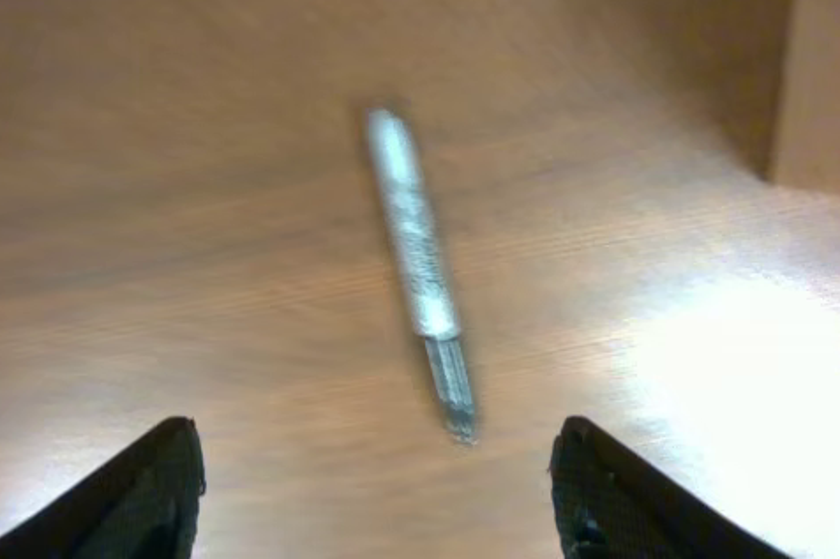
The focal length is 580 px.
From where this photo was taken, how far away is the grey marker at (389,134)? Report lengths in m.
The grey marker at (389,134) sits about 0.211 metres away.
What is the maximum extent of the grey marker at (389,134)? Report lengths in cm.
Looks like 14.0 centimetres.
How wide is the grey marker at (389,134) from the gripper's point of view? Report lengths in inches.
About 0.7 inches across.
